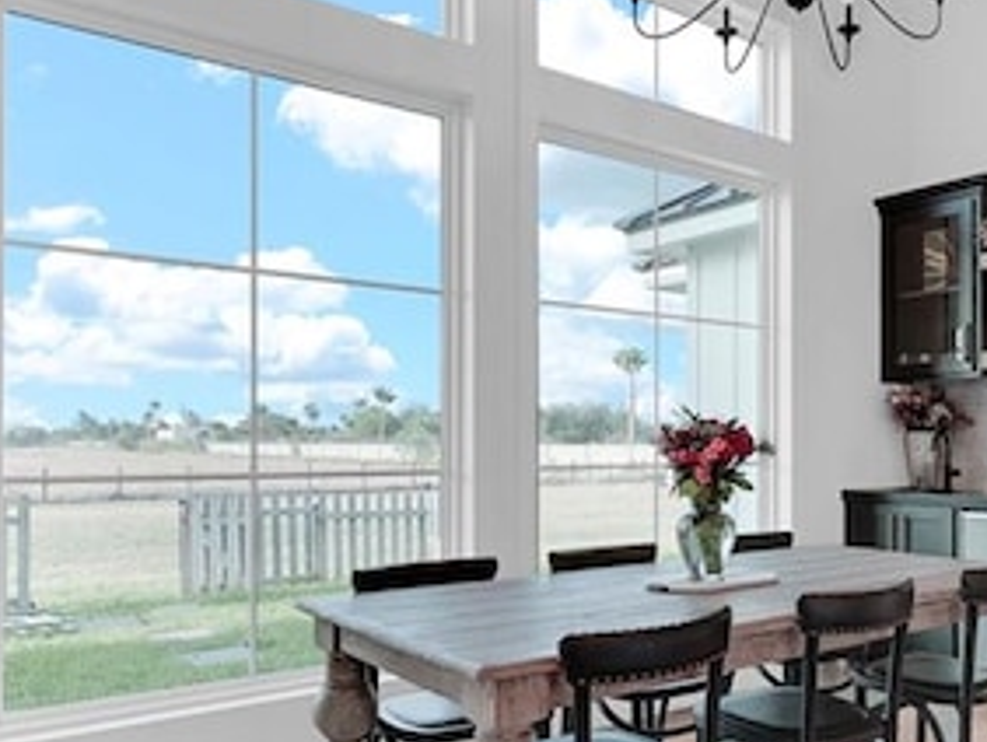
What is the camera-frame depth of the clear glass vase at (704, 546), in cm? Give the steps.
Opposite edges: (693, 510), (694, 581)
Actual span parallel to the image plane ≈ 20.3 cm
Span in the image = √((694 - 693)² + (581 - 510)²) = 71 px
Focal length ≈ 1000 px
Depth = focal length × actual span / span in the image = 1000 × 20.3 / 71 = 285.9 cm
